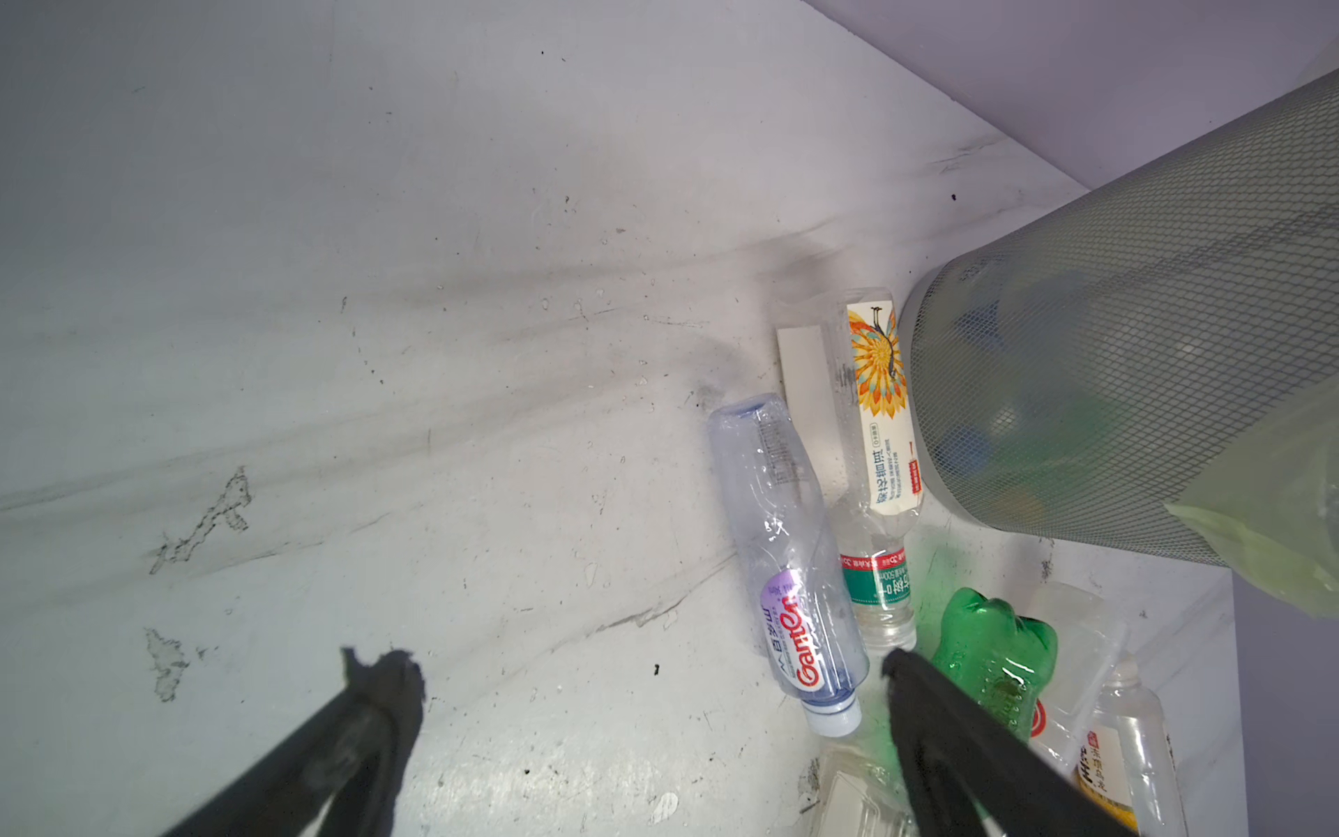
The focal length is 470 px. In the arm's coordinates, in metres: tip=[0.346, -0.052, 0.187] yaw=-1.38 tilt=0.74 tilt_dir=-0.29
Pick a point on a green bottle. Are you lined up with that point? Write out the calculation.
Green bottle: pixel (997, 649)
Spot straight below the gripper: (538, 566)
Error right in the image ~ 0.269 m
Error up in the image ~ -0.055 m
Image right, in the arm's axes = (cos(yaw), sin(yaw)) = (cos(-1.38), sin(-1.38)) = (0.190, -0.982)
Image up, in the arm's axes = (-sin(yaw), cos(yaw)) = (0.982, 0.190)
Move = error right * image right + error up * image up = 0.269 * (0.190, -0.982) + (-0.055) * (0.982, 0.190) = (-0.003, -0.275) m
Goal = tip + move = (0.346, -0.052) + (-0.003, -0.275) = (0.343, -0.327) m
Distance to move = sqrt((-0.003)**2 + (-0.275)**2) = 0.275 m
Lined up (within 0.02 m)? 0.275 >= 0.02, so no
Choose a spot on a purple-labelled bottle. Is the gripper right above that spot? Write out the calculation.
Purple-labelled bottle: pixel (769, 483)
Spot straight below the gripper: (538, 566)
Error right in the image ~ 0.114 m
Error up in the image ~ 0.039 m
Image right, in the arm's axes = (cos(yaw), sin(yaw)) = (cos(-1.38), sin(-1.38)) = (0.190, -0.982)
Image up, in the arm's axes = (-sin(yaw), cos(yaw)) = (0.982, 0.190)
Move = error right * image right + error up * image up = 0.114 * (0.190, -0.982) + 0.039 * (0.982, 0.190) = (0.060, -0.105) m
Goal = tip + move = (0.346, -0.052) + (0.060, -0.105) = (0.406, -0.157) m
Distance to move = sqrt(0.060**2 + (-0.105)**2) = 0.121 m
Lined up (within 0.02 m)? 0.121 >= 0.02, so no
